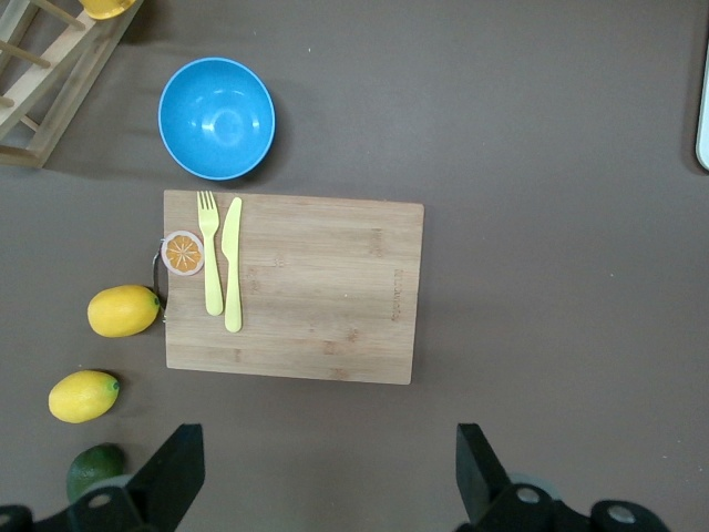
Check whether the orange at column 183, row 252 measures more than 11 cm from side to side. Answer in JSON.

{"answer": false}

